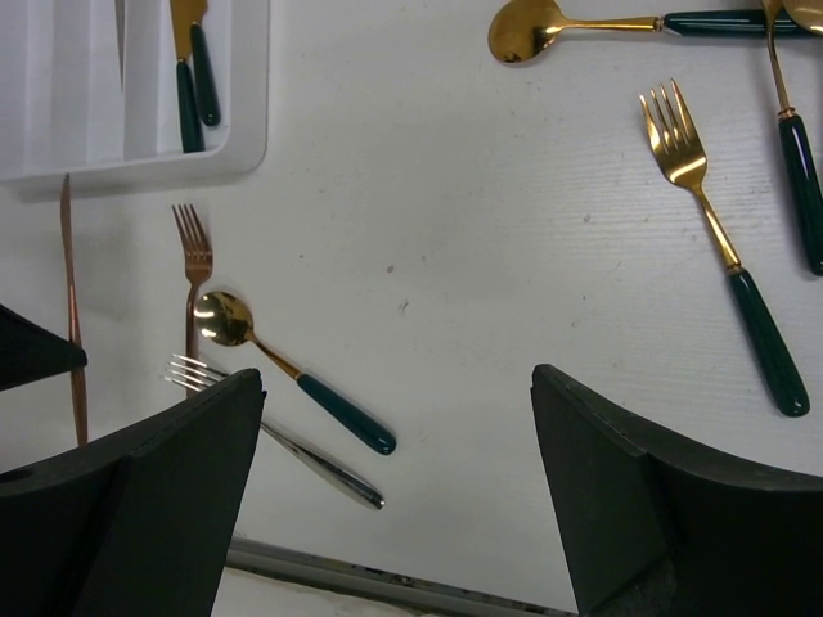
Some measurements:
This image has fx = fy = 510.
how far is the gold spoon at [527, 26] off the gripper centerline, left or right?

right: 7.7 cm

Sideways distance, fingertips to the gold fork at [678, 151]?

right: 15.6 cm

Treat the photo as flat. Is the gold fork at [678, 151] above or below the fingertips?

above

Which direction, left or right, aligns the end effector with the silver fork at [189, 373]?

left

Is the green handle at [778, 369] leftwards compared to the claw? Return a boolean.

false

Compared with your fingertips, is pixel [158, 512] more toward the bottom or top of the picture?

bottom

